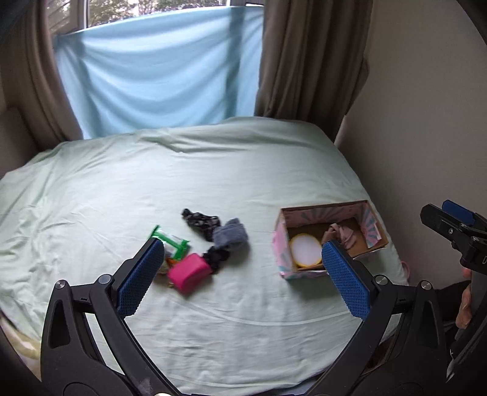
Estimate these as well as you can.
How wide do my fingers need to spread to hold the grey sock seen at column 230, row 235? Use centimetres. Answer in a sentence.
The real width of the grey sock seen at column 230, row 235 is roughly 9.3 cm.
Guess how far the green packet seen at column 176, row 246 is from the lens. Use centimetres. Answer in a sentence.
From where the picture was taken, the green packet seen at column 176, row 246 is about 49.5 cm away.
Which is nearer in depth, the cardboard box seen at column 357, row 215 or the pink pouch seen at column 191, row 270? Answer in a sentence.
Looking at the cardboard box seen at column 357, row 215 and the pink pouch seen at column 191, row 270, the camera sits closer to the pink pouch.
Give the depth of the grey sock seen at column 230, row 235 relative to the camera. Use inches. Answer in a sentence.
In this image, the depth of the grey sock seen at column 230, row 235 is roughly 19.1 in.
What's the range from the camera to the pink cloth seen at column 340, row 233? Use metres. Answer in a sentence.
Seen from the camera, the pink cloth seen at column 340, row 233 lies at a depth of 0.499 m.
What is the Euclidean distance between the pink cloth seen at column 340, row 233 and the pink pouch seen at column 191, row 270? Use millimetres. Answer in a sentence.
Going straight from the pink cloth seen at column 340, row 233 to the pink pouch seen at column 191, row 270 covers 436 mm.
